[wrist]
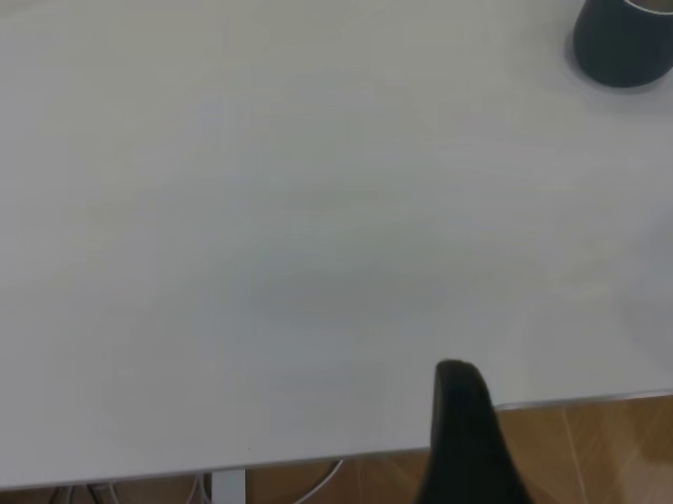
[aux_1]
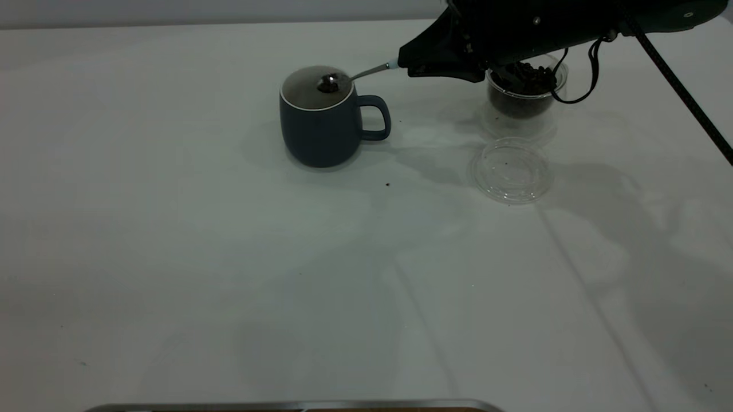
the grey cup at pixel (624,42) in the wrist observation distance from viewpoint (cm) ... 52.4
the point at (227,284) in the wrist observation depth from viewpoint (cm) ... 50.3
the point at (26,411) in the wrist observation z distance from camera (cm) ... 46.3
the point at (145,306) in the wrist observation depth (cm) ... 49.6
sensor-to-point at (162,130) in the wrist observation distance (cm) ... 56.6
